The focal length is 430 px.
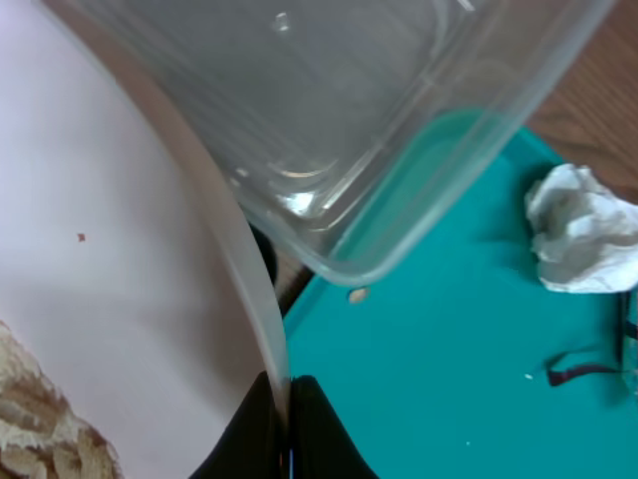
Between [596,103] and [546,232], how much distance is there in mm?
103

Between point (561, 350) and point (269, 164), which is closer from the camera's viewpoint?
point (269, 164)

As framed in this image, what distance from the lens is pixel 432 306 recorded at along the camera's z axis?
28.0cm

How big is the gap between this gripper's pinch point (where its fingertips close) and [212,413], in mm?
18

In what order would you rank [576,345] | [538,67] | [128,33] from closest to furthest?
[538,67] → [128,33] → [576,345]

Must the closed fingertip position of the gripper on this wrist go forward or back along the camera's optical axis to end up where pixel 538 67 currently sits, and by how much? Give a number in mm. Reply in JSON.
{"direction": "forward", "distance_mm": 69}

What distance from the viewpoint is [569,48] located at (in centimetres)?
16.3

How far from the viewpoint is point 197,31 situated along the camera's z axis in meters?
0.238

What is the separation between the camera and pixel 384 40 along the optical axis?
9.96 inches

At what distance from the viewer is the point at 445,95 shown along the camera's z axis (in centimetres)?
26.1

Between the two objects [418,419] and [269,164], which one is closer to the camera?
[269,164]

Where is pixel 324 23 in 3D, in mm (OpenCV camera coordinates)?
(3, -124, 248)

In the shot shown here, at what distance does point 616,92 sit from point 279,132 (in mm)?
217

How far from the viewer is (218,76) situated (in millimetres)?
243

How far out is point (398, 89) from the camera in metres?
0.257

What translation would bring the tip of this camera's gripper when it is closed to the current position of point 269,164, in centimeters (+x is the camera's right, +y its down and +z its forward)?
(-2.2, -7.8, 15.8)

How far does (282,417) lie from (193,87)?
21.3cm

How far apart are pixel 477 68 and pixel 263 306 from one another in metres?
0.246

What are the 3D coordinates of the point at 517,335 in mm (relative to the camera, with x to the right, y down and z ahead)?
(130, 63, 292)

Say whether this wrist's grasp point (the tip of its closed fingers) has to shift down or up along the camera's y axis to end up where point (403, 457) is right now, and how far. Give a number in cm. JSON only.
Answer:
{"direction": "down", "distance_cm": 11.0}

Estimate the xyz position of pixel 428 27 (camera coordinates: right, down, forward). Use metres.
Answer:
(0.063, -0.123, 0.255)

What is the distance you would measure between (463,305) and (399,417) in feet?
0.274

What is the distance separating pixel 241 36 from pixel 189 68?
1.37 inches

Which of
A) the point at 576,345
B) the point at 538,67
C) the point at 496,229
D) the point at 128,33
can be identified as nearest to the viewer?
the point at 538,67

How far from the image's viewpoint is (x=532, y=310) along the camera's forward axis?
0.957ft

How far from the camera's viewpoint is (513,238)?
283mm

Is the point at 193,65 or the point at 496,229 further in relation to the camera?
the point at 496,229
